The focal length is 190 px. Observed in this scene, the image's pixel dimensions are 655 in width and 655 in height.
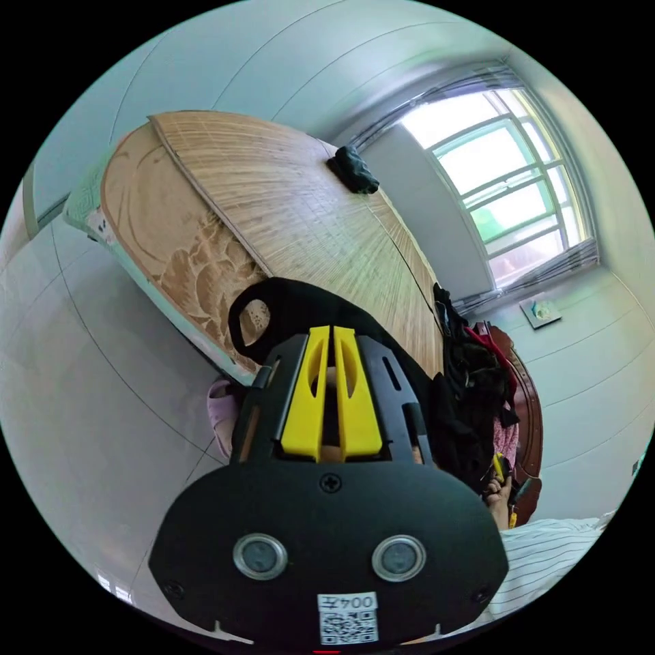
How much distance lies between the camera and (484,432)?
733 millimetres

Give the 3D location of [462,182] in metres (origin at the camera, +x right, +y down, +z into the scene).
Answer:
(1.517, -1.756, 1.506)

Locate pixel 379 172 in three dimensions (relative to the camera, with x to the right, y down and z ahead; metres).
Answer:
(0.560, -1.915, 1.775)

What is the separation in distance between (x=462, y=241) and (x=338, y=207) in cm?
225.8

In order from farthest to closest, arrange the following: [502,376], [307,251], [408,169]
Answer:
[408,169], [502,376], [307,251]

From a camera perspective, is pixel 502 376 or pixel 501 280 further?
pixel 501 280

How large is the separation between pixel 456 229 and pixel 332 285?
2.439m

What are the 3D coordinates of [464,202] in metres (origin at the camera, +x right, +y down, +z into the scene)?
(1.570, -1.555, 1.639)

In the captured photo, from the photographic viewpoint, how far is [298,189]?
397 mm

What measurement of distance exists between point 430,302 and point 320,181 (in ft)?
2.707

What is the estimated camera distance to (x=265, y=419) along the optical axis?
0.068 metres

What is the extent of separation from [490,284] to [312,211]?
9.217 ft

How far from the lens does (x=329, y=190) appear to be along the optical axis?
53.4 cm

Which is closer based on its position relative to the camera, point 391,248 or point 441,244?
point 391,248

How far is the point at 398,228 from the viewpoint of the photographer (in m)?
1.067

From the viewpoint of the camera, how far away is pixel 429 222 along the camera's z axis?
6.389 ft

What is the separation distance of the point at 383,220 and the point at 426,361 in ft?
2.328

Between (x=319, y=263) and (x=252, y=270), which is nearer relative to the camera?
(x=252, y=270)

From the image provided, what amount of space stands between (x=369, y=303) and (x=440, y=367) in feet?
1.841

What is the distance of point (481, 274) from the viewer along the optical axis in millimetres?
2061

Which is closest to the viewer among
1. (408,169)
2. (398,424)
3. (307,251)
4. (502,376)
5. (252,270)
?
(398,424)

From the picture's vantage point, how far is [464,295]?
2316mm

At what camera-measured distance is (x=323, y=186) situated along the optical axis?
1.665ft
